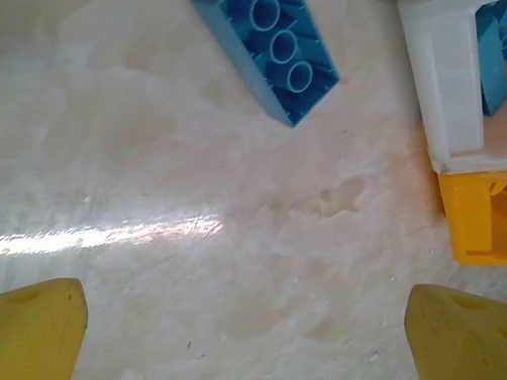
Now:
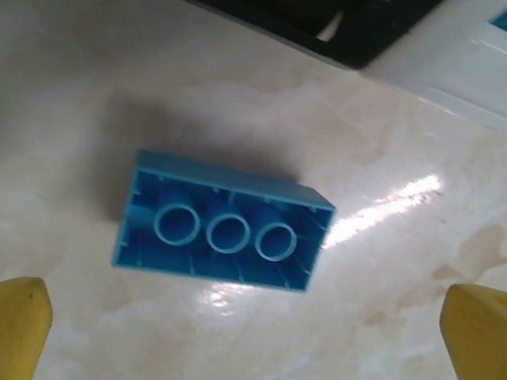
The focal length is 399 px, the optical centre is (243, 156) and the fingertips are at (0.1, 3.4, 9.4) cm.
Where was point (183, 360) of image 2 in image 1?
[144, 154]
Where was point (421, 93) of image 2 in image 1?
[414, 35]
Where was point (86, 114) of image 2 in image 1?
out of view
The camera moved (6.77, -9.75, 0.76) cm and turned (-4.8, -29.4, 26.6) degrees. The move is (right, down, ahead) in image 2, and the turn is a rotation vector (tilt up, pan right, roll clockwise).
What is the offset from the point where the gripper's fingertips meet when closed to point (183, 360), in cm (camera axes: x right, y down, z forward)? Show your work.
Match in image 1: (144, 154)
Lens distortion: small
Corrected for the turn = (144, 154) rotated by (4.8, 29.4, -26.6) degrees = (348, 118)
Disparity in y = 118 - 360 = -242 px
Pixels from centre = 118 - 156 = -38 px
Depth = (focal length * move down - pixels from centre * move ahead) / disparity = (399 * (-9.75) - (-38) * 0.76) / (-242) = (-3890.25 - (-28.88)) / (-242) = -3861.37 / (-242) = 16.0 cm
Right of the camera: about -2.5 cm
Down from the camera: about 8.3 cm
From the fingertips = (right, down, depth) - fingertips = (-2.5, 8.3, 16.0) - (0.1, 3.4, 9.4) = (-2.6, 4.9, 6.6) cm
Between the fingers? no
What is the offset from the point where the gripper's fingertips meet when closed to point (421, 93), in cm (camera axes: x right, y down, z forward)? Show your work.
Match in image 1: (414, 35)
Lens distortion: small
Corrected for the turn = (414, 35) rotated by (4.8, 29.4, -26.6) degrees = (628, -223)
Disparity in y = -223 - 93 = -316 px
Pixels from centre = -223 - 156 = -379 px
Depth = (focal length * move down - pixels from centre * move ahead) / disparity = (399 * (-9.75) - (-379) * 0.76) / (-316) = (-3890.25 - (-288.04)) / (-316) = -3602.21 / (-316) = 11.4 cm
Right of the camera = (x - centre x) * depth / focal length = (421 - 243) * 11.4 / 399 = 5.1 cm
Down from the camera = (y - centre y) * depth / focal length = (93 - 156) * 11.4 / 399 = -1.8 cm
From the fingertips = (right, down, depth) - fingertips = (5.1, -1.8, 11.4) - (0.1, 3.4, 9.4) = (5.0, -5.2, 2.0) cm
Between the fingers? no
